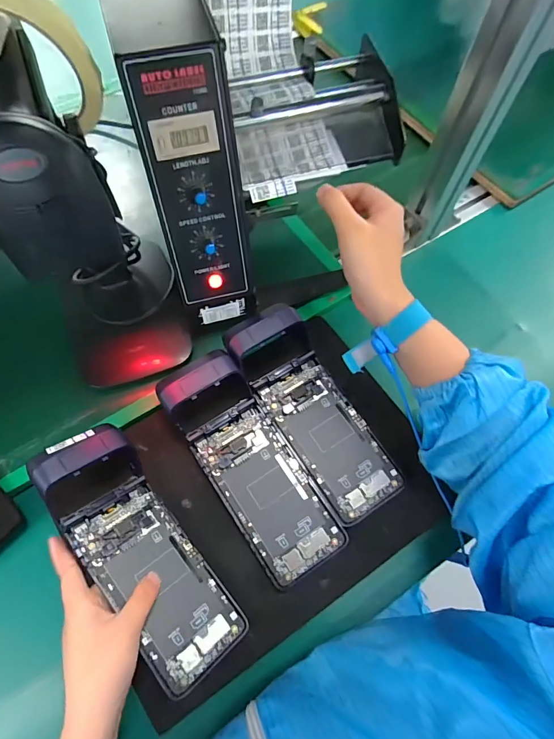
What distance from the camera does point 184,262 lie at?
358 mm

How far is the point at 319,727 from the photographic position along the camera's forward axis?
0.21m

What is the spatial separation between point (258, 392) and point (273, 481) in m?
0.09

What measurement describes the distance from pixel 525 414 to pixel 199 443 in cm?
27.8

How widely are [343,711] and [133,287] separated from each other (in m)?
0.42

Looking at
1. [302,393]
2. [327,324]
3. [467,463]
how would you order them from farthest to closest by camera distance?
[327,324] → [302,393] → [467,463]

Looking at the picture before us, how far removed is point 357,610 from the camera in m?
0.35

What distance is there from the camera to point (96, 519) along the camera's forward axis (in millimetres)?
321

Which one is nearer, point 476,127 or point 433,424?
point 433,424

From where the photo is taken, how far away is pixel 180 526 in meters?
0.35

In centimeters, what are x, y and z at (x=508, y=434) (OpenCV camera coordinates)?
(17.6, 5.1, 29.9)

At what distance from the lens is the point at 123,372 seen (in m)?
0.41

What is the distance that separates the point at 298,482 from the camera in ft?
1.20

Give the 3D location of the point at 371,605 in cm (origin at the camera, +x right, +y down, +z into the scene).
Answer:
(9.0, 22.6, 35.2)

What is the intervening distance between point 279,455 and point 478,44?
0.39 m

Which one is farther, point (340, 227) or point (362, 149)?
point (362, 149)

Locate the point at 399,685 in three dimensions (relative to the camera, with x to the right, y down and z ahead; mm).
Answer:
(72, 186, 212)

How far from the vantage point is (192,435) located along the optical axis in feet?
1.21

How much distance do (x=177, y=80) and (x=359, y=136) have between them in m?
0.16

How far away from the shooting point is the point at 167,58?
0.912 feet

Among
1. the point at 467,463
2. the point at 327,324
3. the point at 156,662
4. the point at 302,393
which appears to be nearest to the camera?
the point at 156,662

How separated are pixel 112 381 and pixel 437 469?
1.082 ft

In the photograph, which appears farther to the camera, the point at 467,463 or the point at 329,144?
the point at 329,144
